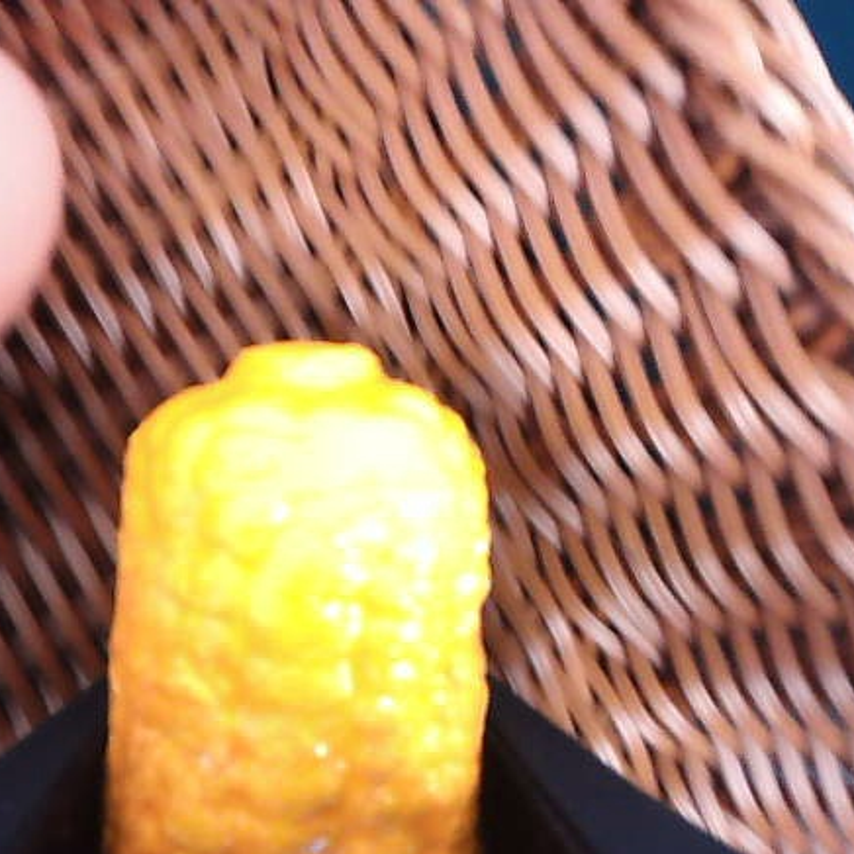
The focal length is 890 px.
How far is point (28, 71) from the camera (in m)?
0.140
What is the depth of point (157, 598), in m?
0.084
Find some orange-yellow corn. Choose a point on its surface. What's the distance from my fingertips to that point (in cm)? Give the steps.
Where the fingertips would meet: at (304, 685), depth: about 12.3 cm
Orange-yellow corn: at (300, 645), depth: about 7.9 cm
Forward = object depth - fingertip depth = 7.9 - 12.3 = -4.4 cm
Right of the fingertips: about -0.1 cm
Down from the fingertips: about -1.4 cm
Distance = sqrt(forward^2 + right^2 + down^2) = sqrt((-4.4)^2 + (-0.1)^2 + (-1.4)^2) = 4.6 cm
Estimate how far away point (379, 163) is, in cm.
13.2
